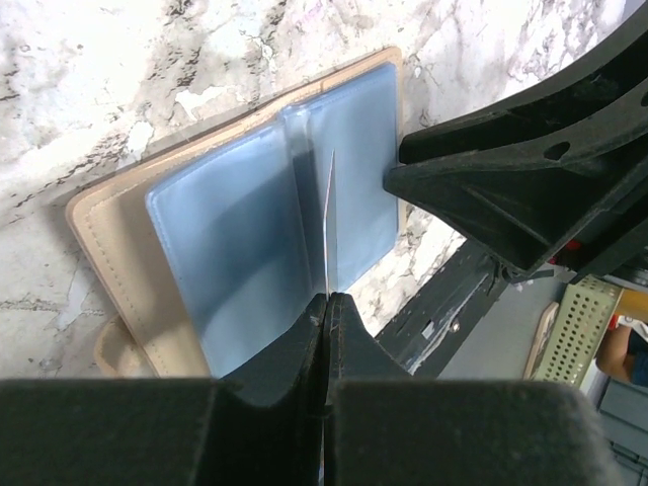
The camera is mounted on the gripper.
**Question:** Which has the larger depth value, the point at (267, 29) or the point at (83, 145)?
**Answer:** the point at (267, 29)

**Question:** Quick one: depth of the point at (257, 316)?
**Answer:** about 17.4cm

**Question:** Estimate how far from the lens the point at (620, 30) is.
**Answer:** about 16.3cm

